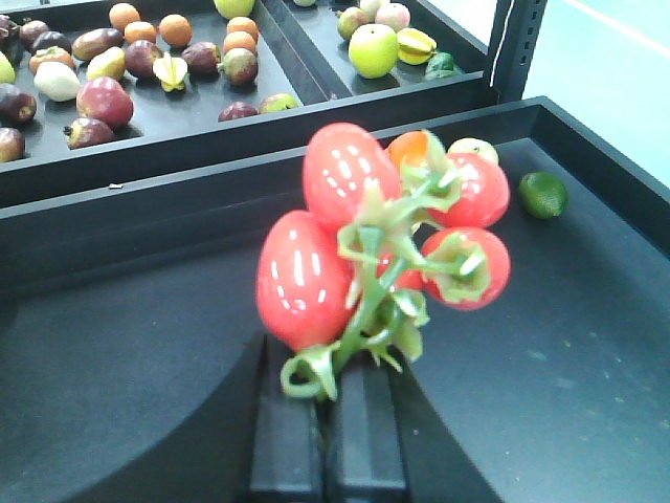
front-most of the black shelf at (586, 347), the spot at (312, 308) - The spot at (312, 308).
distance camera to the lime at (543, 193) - 78.0 centimetres.
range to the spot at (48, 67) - 109.4 centimetres.
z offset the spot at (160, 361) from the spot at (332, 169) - 55.9 centimetres.
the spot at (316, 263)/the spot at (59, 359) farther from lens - The spot at (59, 359).
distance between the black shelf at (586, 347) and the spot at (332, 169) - 65.2 centimetres.
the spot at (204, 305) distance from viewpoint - 72.3 centimetres.
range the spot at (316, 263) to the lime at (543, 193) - 75.6 centimetres.
